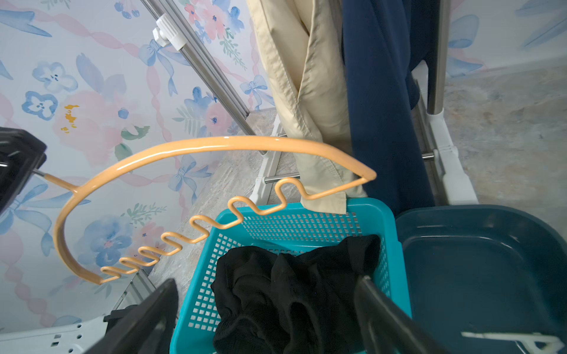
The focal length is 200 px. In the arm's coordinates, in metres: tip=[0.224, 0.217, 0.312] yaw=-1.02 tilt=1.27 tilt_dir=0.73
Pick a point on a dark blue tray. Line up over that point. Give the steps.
Dark blue tray: pixel (476, 260)
Spot straight below the gripper: (377, 349)
Offset right in the picture ≈ 0.158 m
Offset up in the picture ≈ 0.086 m
Picture right, in the arm's axes = (cos(yaw), sin(yaw)) = (cos(-1.02), sin(-1.02)) = (0.523, -0.852)
Picture up, in the arm's axes = (-sin(yaw), cos(yaw)) = (0.852, 0.523)
Move = offset right * picture right + offset up * picture up = 0.158 * (0.523, -0.852) + 0.086 * (0.852, 0.523) = (0.156, -0.090) m
New position = tip + move = (0.224, 0.217) + (0.156, -0.090) = (0.380, 0.127) m
Length of the move = sqrt(0.156^2 + (-0.090)^2) = 0.180 m
Already lined up (within 0.02 m)? 0.180 >= 0.02, so no
